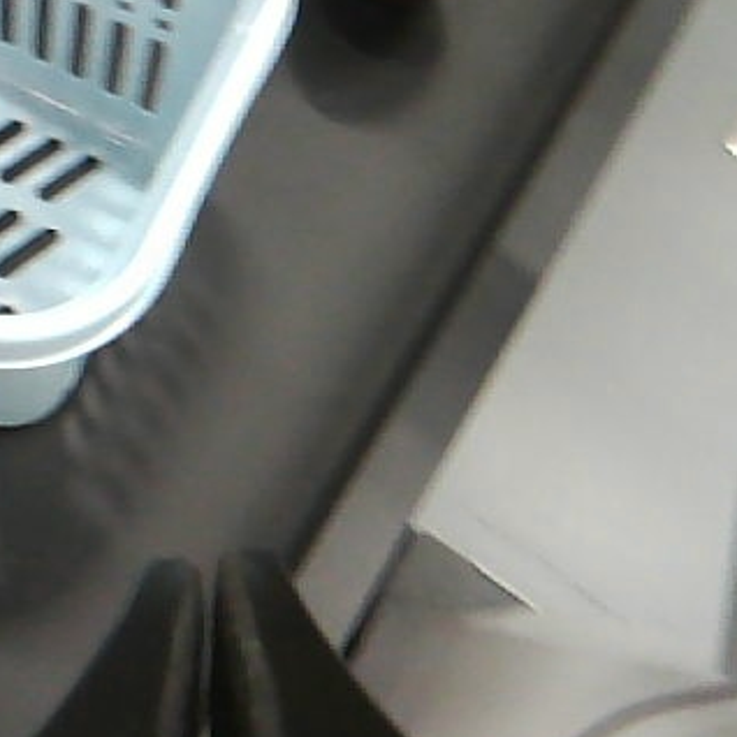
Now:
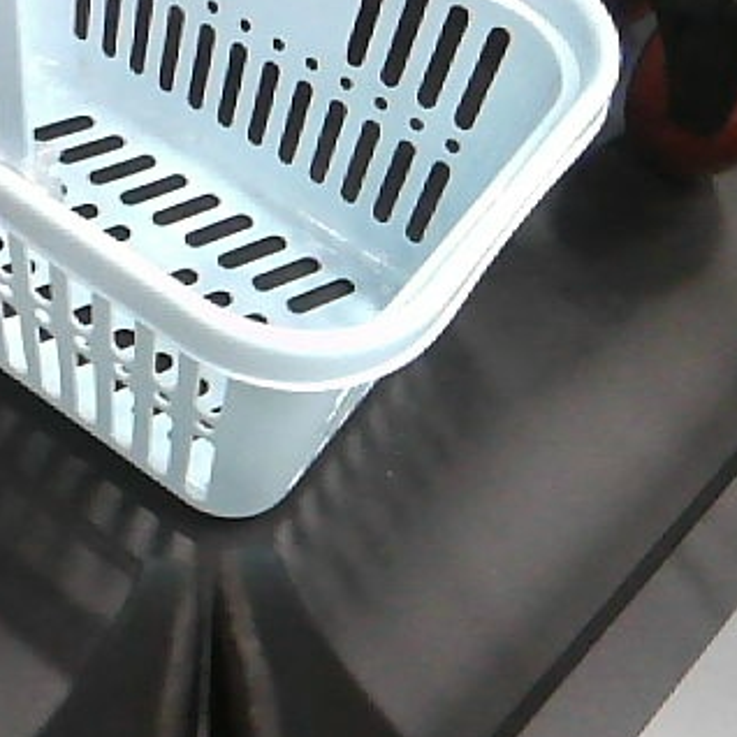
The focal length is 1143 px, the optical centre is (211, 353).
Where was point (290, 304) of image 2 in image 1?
[41, 194]
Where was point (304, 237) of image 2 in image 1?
[42, 118]
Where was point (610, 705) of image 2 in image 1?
[362, 537]
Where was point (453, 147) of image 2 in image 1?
[165, 26]
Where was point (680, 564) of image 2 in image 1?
[411, 396]
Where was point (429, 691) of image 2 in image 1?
[220, 537]
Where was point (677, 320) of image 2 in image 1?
[401, 138]
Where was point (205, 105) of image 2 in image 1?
out of view
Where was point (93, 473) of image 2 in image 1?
out of view
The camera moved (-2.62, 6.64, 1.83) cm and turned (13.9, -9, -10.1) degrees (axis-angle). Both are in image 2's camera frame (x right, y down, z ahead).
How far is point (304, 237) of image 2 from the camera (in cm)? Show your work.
Same point in image 1: (42, 118)
Lens distortion: small
Corrected for the turn = (42, 118) rotated by (-13.9, 9, 10.1) degrees = (243, 389)
Shift in y = 389 - 237 = 152 px
Pixels from centre = 389 - 353 = 36 px
Depth = (focal length × move down - pixels from centre × move ahead) / shift = (1143 × 6.64 - 36 × 1.83) / 152 = (7589.52 - 65.88) / 152 = 7523.64 / 152 = 49.5 cm
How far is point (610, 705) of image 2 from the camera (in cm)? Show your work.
Same point in image 1: (362, 537)
Lens distortion: small
Corrected for the turn = (362, 537) rotated by (-13.9, 9, 10.1) degrees = (504, 894)
Shift in y = 894 - 705 = 189 px
Pixels from centre = 894 - 353 = 541 px
Depth = (focal length × move down - pixels from centre × move ahead) / shift = (1143 × 6.64 - 541 × 1.83) / 189 = (7589.52 - 990.03) / 189 = 6599.49 / 189 = 34.9 cm
